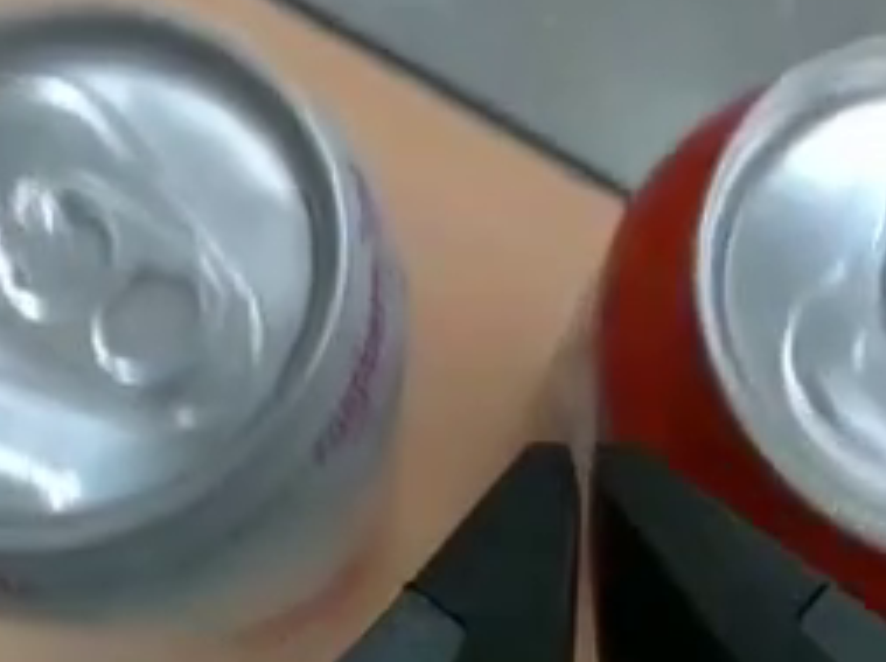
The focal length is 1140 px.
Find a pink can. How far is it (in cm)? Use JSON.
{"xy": [64, 334], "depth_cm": 10.2}
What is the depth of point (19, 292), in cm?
10.3
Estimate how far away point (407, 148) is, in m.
0.25
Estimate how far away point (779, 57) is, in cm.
140.4
